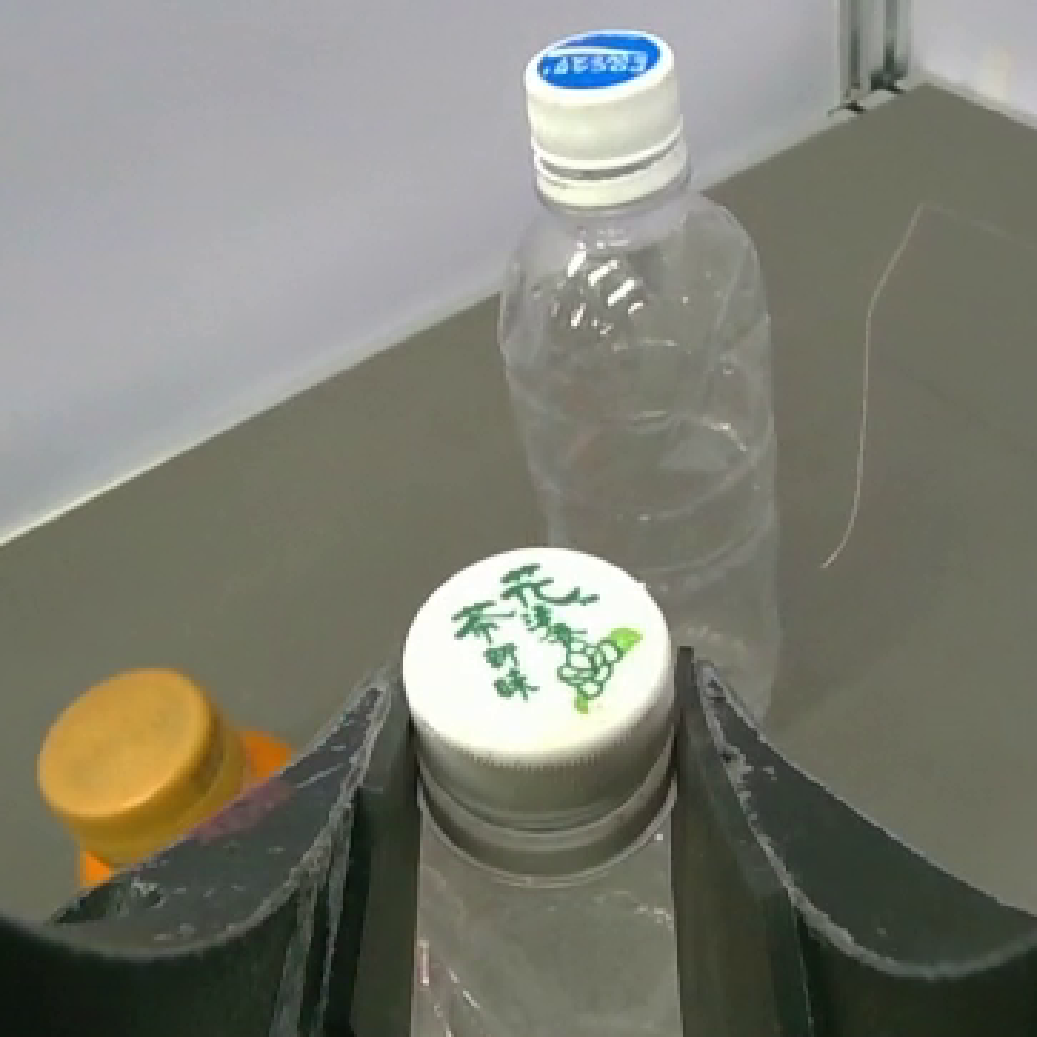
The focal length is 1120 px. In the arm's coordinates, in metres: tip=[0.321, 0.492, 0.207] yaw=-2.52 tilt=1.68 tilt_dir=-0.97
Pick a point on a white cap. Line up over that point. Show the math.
White cap: at (541, 647)
Going straight down, the gripper lands at: (560, 686)
Error right in the picture: about 0.003 m
Error up in the picture: about -0.015 m, ignoring height (the point only appears above the landing spot because of the viewpoint)
Picture right, in the arm's axes = (cos(yaw), sin(yaw)) = (cos(-2.52), sin(-2.52)) = (-0.813, -0.582)
Picture up, in the arm's axes = (-sin(yaw), cos(yaw)) = (0.582, -0.813)
Move = error right * picture right + error up * picture up = 0.003 * (-0.813, -0.582) + (-0.015) * (0.582, -0.813) = (-0.011, 0.010) m
Goal = tip + move = (0.321, 0.492) + (-0.011, 0.010) = (0.310, 0.502) m
Length of the move = sqrt((-0.011)^2 + 0.010^2) = 0.015 m
Already lined up (within 0.02 m)? 0.015 < 0.02, so yes
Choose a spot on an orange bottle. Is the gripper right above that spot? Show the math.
Orange bottle: at (141, 761)
Going straight down, the gripper lands at: (560, 686)
Error right in the picture: about -0.102 m
Error up in the picture: about 0.046 m, ignoring height (the point only appears below the landing spot because of the viewpoint)
Picture right, in the arm's axes = (cos(yaw), sin(yaw)) = (cos(-2.52), sin(-2.52)) = (-0.813, -0.582)
Picture up, in the arm's axes = (-sin(yaw), cos(yaw)) = (0.582, -0.813)
Move = error right * picture right + error up * picture up = -0.102 * (-0.813, -0.582) + 0.046 * (0.582, -0.813) = (0.110, 0.022) m
Goal = tip + move = (0.321, 0.492) + (0.110, 0.022) = (0.431, 0.514) m
Length of the move = sqrt(0.110^2 + 0.022^2) = 0.112 m
Lined up (within 0.02 m)? 0.112 >= 0.02, so no
